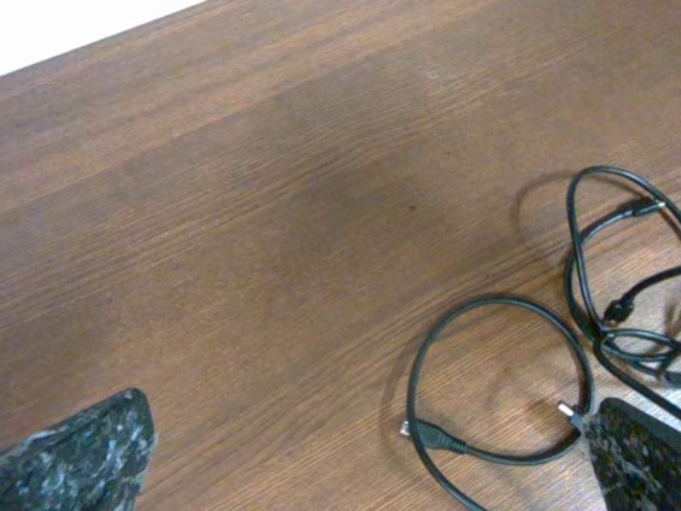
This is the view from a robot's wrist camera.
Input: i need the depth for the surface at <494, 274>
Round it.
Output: Approximately 35 centimetres
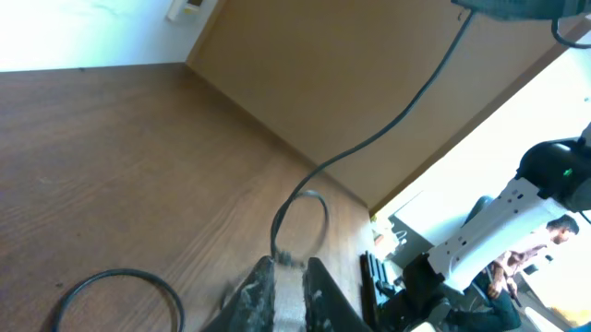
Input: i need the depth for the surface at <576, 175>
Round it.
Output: Approximately 38 centimetres
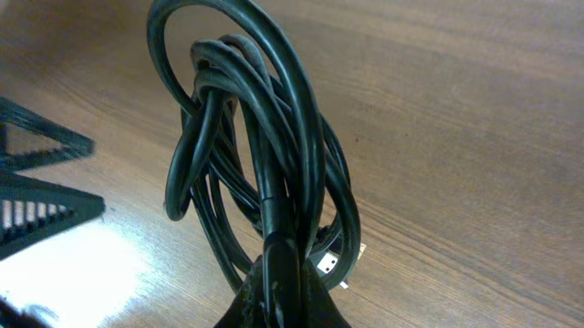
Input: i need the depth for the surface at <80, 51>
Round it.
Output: Approximately 56 centimetres
